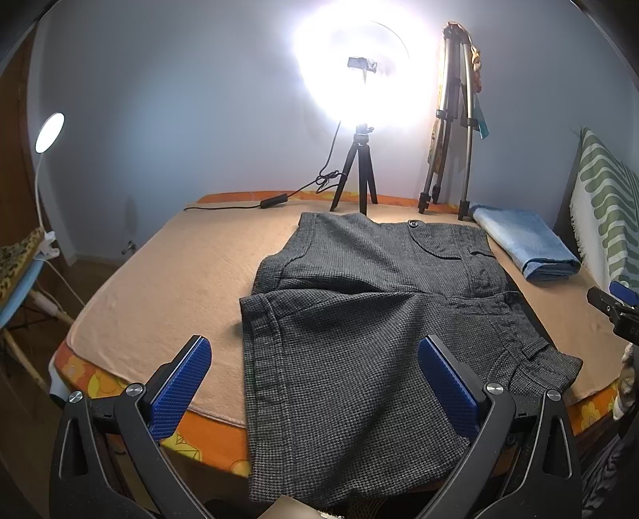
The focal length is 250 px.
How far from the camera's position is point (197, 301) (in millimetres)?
325

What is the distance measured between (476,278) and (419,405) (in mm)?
216

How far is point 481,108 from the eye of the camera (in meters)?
0.44

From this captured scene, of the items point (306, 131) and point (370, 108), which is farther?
point (306, 131)

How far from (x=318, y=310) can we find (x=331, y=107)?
51.2 cm

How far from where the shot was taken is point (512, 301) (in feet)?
0.91

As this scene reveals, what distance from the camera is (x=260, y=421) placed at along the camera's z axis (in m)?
0.19

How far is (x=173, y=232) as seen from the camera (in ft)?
1.65

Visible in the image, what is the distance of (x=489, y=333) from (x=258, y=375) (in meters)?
0.27

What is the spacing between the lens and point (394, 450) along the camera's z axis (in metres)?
0.16

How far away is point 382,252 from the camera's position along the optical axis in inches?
14.07

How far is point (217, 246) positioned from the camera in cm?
43.9

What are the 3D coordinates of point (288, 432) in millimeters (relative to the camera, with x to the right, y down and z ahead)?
(-23, 141, 173)

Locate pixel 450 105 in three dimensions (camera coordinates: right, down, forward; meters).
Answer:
(0.297, -0.355, 0.406)

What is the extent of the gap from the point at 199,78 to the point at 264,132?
0.895ft

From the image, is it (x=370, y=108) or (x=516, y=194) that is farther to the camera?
(x=516, y=194)

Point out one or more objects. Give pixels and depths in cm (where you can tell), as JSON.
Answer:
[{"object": "tan bed cover", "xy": [168, 280], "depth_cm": 36.3}, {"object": "desk lamp", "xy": [48, 132]}]

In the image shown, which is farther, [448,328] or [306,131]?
[306,131]
